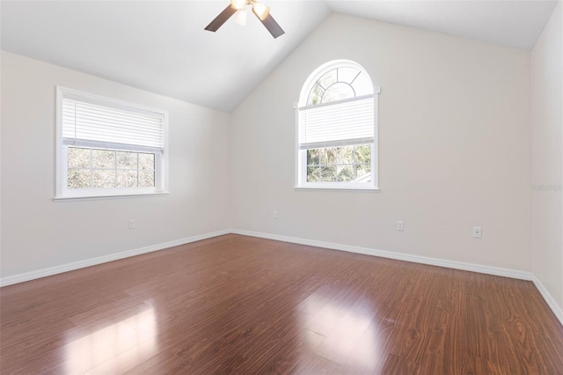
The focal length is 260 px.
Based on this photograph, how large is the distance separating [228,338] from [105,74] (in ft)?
10.9

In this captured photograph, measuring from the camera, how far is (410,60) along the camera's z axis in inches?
129

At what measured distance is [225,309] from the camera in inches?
82.0

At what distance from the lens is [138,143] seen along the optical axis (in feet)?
12.2

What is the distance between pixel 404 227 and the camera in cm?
333

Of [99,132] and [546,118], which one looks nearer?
[546,118]

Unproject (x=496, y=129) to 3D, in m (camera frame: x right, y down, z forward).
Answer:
(2.30, -0.61, 2.79)

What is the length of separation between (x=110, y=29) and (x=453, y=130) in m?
3.89

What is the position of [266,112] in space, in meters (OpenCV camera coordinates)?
(-0.25, -1.30, 4.54)

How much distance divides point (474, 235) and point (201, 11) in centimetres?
397

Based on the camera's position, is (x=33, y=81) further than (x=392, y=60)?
No

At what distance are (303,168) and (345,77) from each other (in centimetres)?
150

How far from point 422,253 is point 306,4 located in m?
3.57

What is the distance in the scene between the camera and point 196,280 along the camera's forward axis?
2.69 m

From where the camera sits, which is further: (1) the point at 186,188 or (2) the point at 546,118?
(1) the point at 186,188

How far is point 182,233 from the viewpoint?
4230mm

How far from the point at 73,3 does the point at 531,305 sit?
475 centimetres

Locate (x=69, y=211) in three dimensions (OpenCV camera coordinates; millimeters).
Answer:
(-2426, 277, 3004)

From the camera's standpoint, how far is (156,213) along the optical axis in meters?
3.87

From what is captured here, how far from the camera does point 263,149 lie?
181 inches

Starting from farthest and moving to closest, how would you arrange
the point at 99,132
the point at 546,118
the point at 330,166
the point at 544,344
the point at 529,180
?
the point at 330,166
the point at 99,132
the point at 529,180
the point at 546,118
the point at 544,344

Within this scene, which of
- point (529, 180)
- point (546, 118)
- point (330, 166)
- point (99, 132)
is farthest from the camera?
point (330, 166)

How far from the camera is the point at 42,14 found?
239 cm
